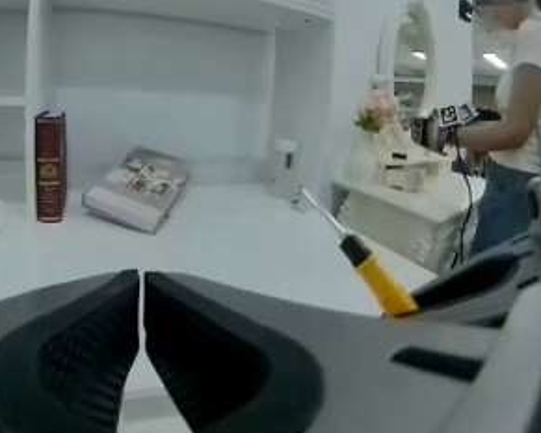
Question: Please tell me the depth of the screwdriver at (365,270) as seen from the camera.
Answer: The screwdriver at (365,270) sits about 212 mm away.

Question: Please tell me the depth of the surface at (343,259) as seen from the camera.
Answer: The surface at (343,259) sits about 603 mm away.

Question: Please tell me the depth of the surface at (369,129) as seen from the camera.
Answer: The surface at (369,129) sits about 1124 mm away.

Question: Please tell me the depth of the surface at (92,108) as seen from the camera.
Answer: The surface at (92,108) sits about 592 mm away.

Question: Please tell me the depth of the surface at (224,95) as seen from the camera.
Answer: The surface at (224,95) sits about 808 mm away.

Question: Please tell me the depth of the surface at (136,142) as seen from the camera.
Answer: The surface at (136,142) sits about 704 mm away.

